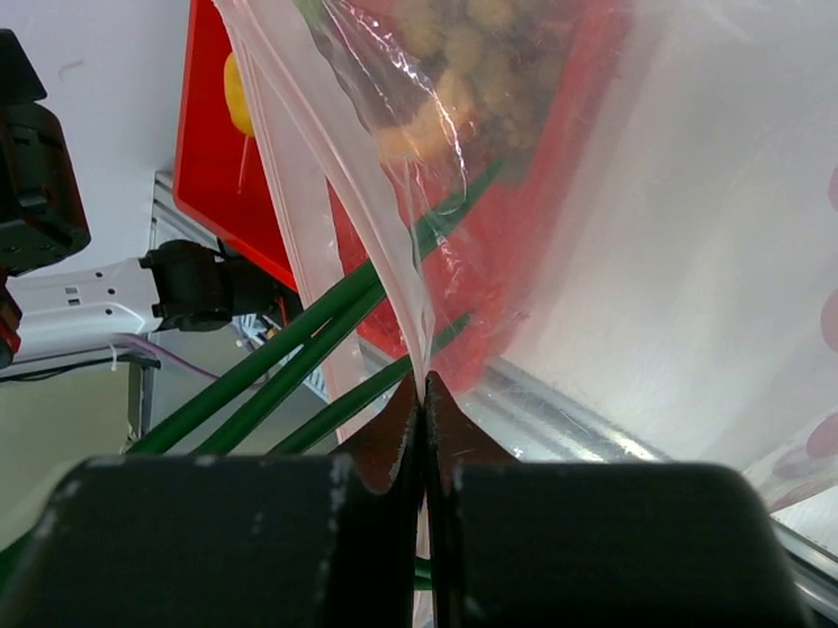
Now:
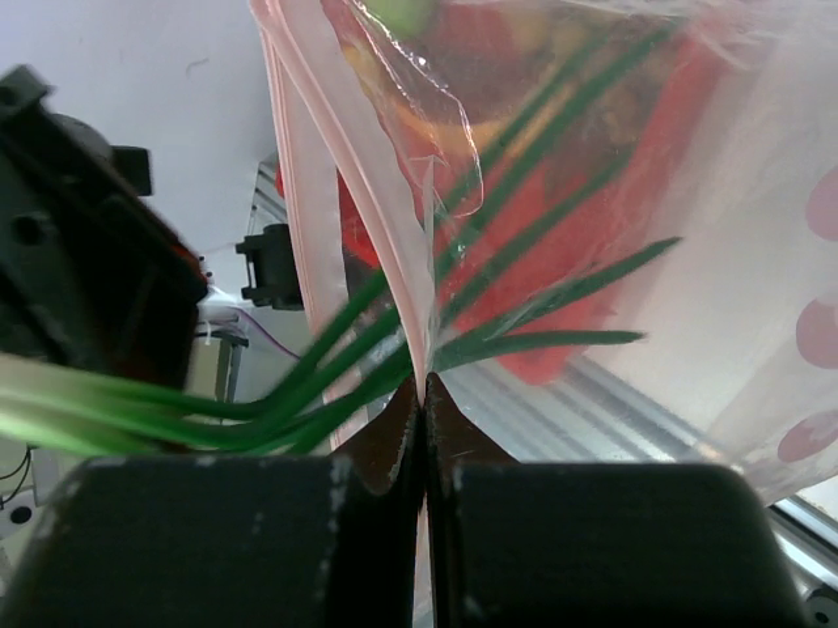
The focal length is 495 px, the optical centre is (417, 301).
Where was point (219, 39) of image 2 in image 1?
[96, 38]
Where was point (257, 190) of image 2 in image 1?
[155, 201]
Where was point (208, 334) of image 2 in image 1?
[114, 359]
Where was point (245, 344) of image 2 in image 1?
[157, 366]
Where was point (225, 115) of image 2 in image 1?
[112, 122]
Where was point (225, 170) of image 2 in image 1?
[117, 182]
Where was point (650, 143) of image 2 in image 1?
[557, 147]
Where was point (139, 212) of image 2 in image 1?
moved
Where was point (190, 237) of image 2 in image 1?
[82, 257]
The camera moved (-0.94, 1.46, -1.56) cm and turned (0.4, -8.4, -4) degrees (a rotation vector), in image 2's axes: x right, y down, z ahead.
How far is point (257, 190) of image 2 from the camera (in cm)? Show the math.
Same point in image 1: (155, 201)
Lens distortion: small
Corrected for the turn = (155, 201) rotated by (-0.4, 8.4, 4) degrees = (249, 196)
Parallax in x = 249 - 257 = -8 px, too small to triangulate
Depth by eye ≈ 82.4 cm
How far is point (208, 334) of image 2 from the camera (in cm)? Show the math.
Same point in image 1: (114, 359)
Lens distortion: small
Corrected for the turn = (114, 359) rotated by (-0.4, 8.4, 4) degrees = (203, 341)
Parallax in y = 341 - 334 = 7 px, too small to triangulate
Depth by eye ≈ 87.4 cm
